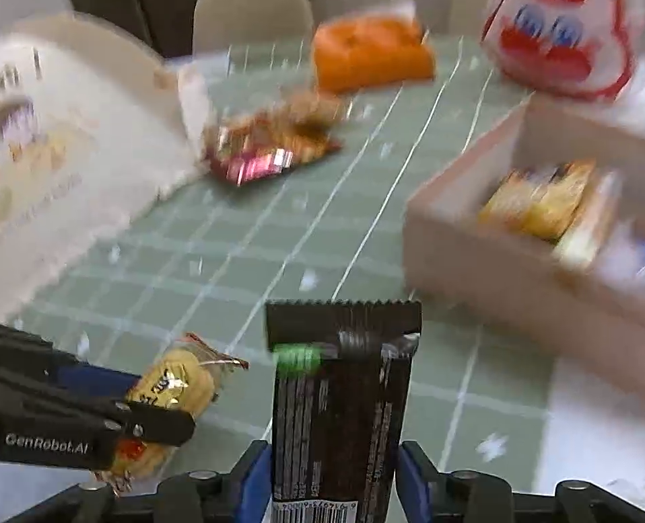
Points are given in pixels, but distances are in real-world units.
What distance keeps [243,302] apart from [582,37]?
47.3 cm

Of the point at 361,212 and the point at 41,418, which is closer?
the point at 41,418

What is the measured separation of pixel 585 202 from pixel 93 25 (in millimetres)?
741

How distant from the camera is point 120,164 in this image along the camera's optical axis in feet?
1.644

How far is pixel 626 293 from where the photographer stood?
0.720ft

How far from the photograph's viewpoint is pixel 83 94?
484mm

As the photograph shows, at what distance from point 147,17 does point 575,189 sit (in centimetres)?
193.4

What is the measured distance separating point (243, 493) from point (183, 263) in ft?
1.108

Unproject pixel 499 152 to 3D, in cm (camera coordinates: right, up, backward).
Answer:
(14.0, 9.1, -38.0)

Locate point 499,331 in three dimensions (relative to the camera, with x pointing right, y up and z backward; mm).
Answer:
(110, -42, -295)

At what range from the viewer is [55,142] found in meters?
0.465

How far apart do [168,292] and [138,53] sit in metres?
0.540

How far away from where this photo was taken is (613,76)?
480mm

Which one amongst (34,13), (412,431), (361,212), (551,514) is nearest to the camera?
(551,514)

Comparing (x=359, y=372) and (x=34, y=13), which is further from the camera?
(x=34, y=13)

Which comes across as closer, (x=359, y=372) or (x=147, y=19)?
(x=359, y=372)

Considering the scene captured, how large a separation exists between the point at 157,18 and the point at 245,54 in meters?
1.251

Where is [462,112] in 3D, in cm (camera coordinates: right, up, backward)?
(15.7, 17.3, -53.9)

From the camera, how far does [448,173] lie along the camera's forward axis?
0.328m

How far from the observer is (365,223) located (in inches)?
15.93

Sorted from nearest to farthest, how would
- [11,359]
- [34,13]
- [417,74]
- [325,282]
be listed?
[11,359] → [325,282] → [417,74] → [34,13]

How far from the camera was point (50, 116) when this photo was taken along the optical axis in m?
0.464

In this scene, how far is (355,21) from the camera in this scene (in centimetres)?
60.6
